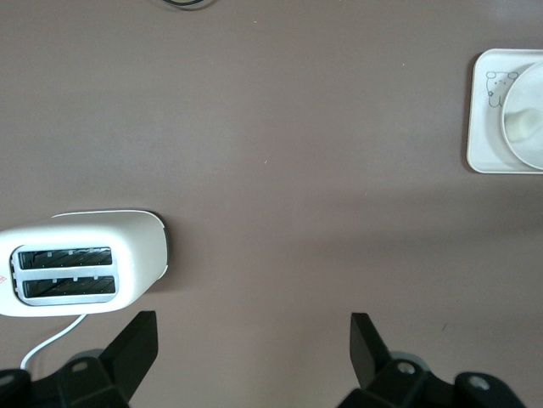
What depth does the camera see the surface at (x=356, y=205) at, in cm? The surface at (x=356, y=205) sits about 61.7cm away.
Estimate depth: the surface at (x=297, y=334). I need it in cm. 64.2cm or so.
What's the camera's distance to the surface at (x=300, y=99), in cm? It's roughly 59.2cm from the lens.
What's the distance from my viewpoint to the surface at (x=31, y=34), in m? 0.563m.
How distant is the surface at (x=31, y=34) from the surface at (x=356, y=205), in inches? Estimated: 25.4in.
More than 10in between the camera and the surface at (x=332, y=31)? yes
